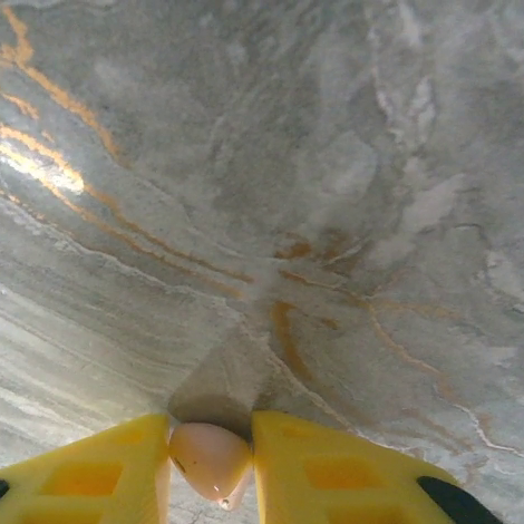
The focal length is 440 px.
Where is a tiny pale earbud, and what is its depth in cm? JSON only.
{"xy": [212, 457], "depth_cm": 8.6}
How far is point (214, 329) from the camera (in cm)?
7.7
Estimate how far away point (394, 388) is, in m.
0.08
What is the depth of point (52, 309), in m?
0.08
